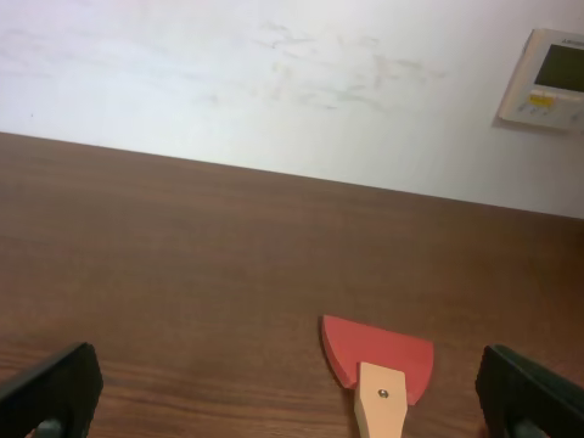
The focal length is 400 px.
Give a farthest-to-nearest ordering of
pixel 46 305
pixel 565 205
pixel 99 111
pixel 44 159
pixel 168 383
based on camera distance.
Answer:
pixel 565 205, pixel 99 111, pixel 44 159, pixel 46 305, pixel 168 383

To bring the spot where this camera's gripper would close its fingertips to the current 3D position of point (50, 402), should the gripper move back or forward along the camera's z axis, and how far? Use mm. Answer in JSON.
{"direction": "back", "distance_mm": 20}

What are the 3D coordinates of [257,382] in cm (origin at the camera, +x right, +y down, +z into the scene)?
(-2.5, 12.0, 28.8)

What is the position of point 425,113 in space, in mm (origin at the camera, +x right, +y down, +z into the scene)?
(200, -159, 597)

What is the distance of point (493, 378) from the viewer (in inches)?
3.50

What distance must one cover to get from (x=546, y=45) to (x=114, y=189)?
61.8 cm

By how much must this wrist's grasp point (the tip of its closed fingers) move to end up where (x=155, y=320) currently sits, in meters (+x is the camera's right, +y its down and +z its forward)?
(-0.111, 0.049, 0.227)

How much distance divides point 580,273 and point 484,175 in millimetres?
201

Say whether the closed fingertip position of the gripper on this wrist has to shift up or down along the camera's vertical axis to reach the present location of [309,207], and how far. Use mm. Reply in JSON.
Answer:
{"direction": "up", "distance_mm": 51}

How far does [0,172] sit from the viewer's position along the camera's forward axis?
1.593 feet

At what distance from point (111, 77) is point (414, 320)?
0.512m

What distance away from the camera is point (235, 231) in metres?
0.461

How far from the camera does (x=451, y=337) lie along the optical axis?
0.366m

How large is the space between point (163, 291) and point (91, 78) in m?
0.376

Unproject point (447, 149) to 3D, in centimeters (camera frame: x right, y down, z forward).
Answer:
(24.4, -11.0, 62.4)

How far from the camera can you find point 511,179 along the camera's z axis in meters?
0.651

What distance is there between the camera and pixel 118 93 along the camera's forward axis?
1.860 feet

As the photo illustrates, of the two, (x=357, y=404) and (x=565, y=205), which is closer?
(x=357, y=404)

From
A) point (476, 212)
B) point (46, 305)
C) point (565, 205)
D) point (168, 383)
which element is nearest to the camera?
point (168, 383)

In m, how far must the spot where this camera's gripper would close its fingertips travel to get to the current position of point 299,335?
0.250

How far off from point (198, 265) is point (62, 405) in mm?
317

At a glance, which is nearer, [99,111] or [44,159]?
[44,159]

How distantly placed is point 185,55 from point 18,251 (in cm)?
33.4

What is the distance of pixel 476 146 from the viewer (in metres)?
0.623

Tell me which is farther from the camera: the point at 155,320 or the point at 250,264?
the point at 250,264

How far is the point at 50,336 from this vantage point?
29.1 centimetres

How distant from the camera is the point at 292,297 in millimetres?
377
